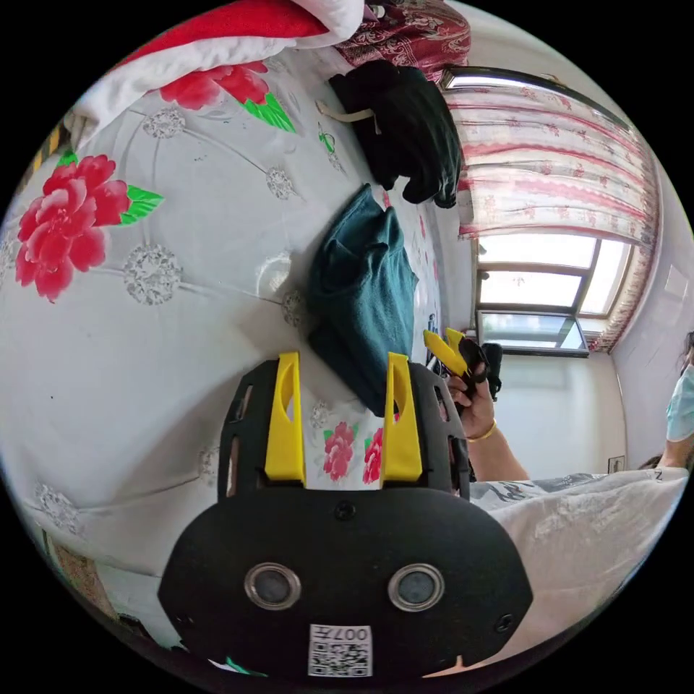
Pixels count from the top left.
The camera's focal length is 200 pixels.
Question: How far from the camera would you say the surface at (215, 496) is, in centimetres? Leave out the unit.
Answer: 10.7

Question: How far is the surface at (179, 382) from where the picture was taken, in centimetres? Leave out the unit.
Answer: 9.7

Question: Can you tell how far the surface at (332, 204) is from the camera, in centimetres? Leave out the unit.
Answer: 23.5

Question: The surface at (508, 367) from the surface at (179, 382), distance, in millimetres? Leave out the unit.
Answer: 3171

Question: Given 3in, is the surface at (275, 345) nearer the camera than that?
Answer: nope

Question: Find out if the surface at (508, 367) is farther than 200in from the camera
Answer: nope

